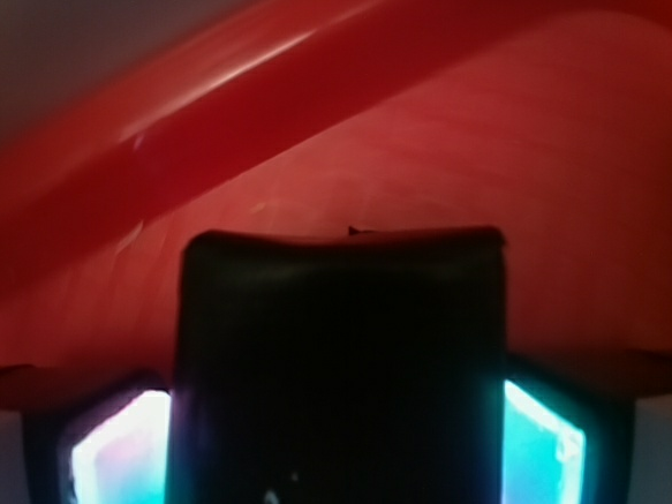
- What depth would a depth sensor at the camera report for pixel (499, 89)?
- 8.1 cm
- From the camera, how far is pixel (390, 73)?
- 8.1 cm
- Next, the distance between pixel (390, 73) and pixel (538, 102).
- 3.2 cm
- Determine whether pixel (538, 102) is located at a distance greater than 3 cm from the camera. (Y/N)
- Y
- Check: pixel (146, 301) nearer than 5.1 cm to camera? (Y/N)
- N
- how far is pixel (146, 301) from pixel (499, 89) in real life
- 8.9 cm
- Work out how far pixel (156, 255) is from the camera's viewpoint.
- 8.2 cm
